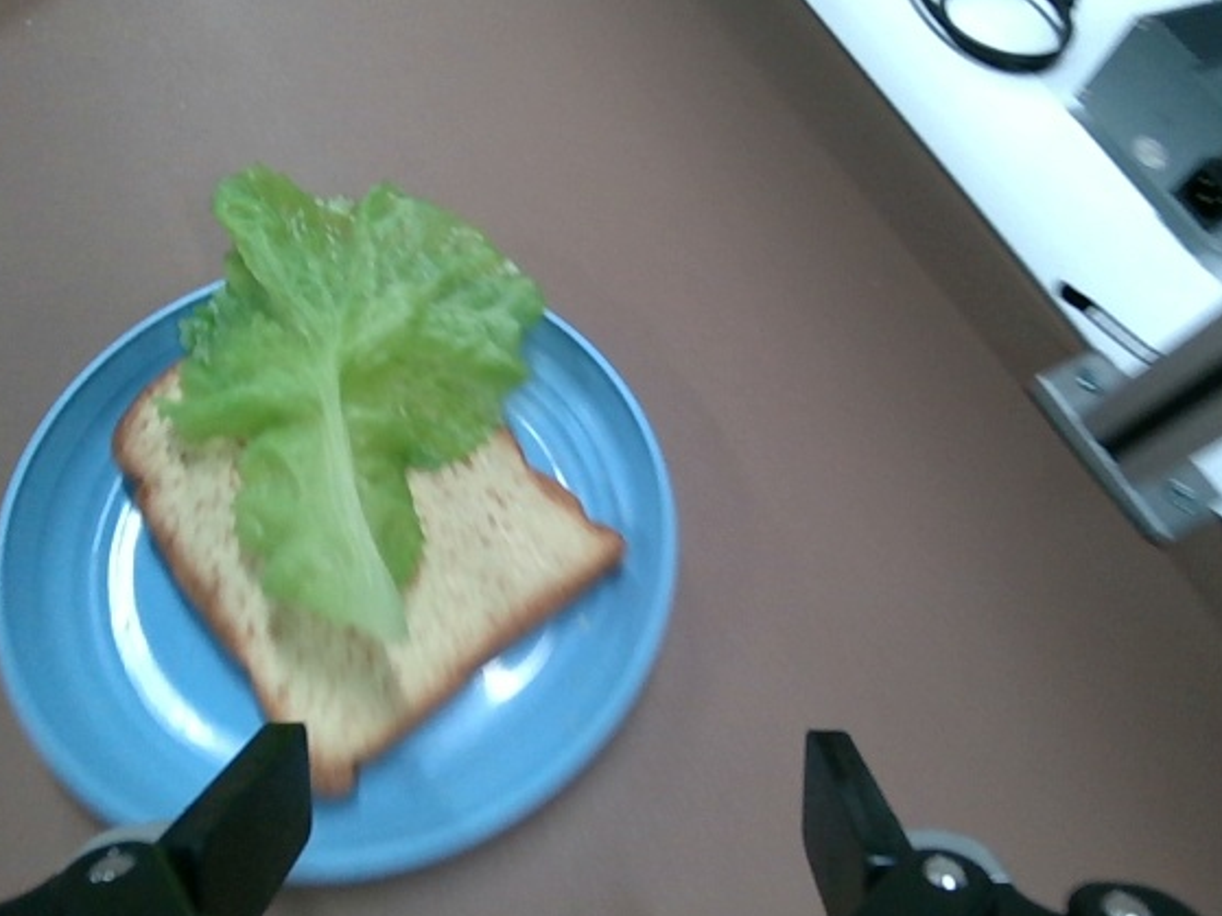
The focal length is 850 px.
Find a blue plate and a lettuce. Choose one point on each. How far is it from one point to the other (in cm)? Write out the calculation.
Blue plate: pixel (130, 700), depth ~ 23.4 cm
Lettuce: pixel (355, 350), depth ~ 25.0 cm
Gap in the image plane ~ 11.5 cm
Depth gap = 25.0 - 23.4 = 1.6 cm
Straight-line distance = sqrt(gap in the image plane**2 + depth gap**2) = sqrt(11.5**2 + 1.6**2) = 11.6 cm
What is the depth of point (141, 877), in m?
0.104
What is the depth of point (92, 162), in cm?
32.4
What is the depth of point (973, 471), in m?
0.334
